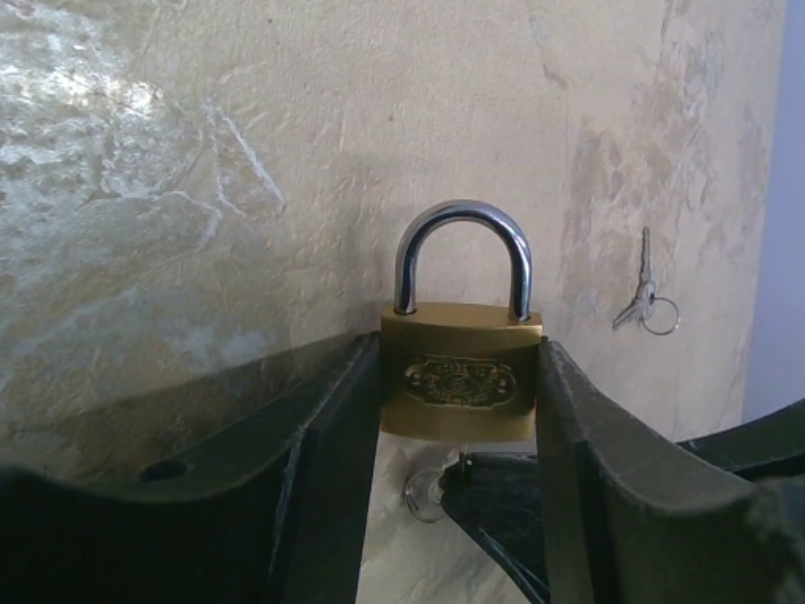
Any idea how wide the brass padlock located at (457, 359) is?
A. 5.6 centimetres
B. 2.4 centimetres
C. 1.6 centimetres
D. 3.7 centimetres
D.
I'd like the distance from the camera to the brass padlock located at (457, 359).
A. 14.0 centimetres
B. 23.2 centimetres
A.
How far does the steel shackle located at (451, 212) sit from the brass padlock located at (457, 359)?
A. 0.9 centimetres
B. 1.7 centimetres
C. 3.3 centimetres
C.
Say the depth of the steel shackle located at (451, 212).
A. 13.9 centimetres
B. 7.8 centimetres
A.
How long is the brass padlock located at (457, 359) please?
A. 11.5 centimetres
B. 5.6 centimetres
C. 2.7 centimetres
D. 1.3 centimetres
B.
